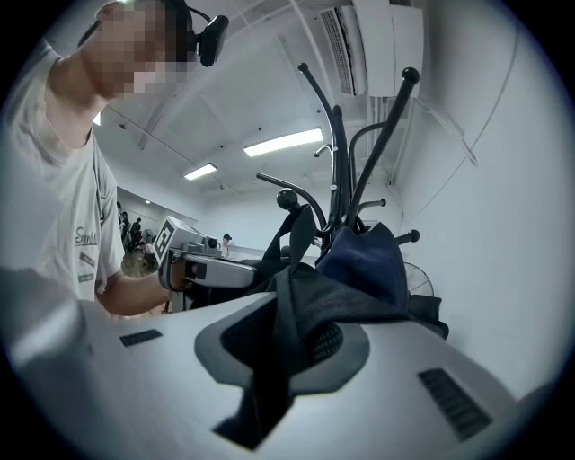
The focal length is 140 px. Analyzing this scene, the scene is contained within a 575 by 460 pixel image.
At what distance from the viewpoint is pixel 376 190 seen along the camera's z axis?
92.19 inches

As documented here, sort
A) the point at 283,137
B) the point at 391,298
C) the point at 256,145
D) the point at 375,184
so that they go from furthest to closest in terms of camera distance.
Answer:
the point at 375,184 → the point at 256,145 → the point at 283,137 → the point at 391,298

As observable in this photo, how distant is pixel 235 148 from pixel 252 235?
2.021m

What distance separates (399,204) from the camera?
2.058m

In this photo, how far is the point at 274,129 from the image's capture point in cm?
201.4

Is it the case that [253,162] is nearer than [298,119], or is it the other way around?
[298,119]

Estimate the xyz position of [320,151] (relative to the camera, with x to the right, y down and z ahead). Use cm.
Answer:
(10.5, -25.0, 40.4)

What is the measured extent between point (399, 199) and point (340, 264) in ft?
9.198

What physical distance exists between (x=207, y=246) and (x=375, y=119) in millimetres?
2130

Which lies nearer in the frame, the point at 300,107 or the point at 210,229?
the point at 300,107

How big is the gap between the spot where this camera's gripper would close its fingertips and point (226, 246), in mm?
3869

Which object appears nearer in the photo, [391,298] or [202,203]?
[391,298]

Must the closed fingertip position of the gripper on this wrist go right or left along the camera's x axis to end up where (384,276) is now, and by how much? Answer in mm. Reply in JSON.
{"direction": "right", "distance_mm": 91}

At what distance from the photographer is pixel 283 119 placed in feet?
5.995

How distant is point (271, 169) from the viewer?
9.564 feet

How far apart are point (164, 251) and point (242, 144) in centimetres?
285.5

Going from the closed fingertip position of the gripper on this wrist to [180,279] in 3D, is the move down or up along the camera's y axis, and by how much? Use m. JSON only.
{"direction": "down", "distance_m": 0.021}

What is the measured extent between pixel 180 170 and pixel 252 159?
2.290 meters

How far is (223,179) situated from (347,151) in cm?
389.8

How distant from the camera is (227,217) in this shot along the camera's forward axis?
3859 millimetres

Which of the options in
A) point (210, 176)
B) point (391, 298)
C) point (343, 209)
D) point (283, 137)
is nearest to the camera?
point (391, 298)

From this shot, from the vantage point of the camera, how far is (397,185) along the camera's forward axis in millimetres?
2013

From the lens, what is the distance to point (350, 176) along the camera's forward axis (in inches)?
9.36

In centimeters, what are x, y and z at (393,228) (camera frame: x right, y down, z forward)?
(187.1, 1.4, 204.8)

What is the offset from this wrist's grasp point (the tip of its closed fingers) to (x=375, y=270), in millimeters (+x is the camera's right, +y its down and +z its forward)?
(86, -14, 1)

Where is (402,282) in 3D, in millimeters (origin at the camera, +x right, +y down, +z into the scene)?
(100, 48, 94)

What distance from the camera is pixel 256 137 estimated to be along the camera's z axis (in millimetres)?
2200
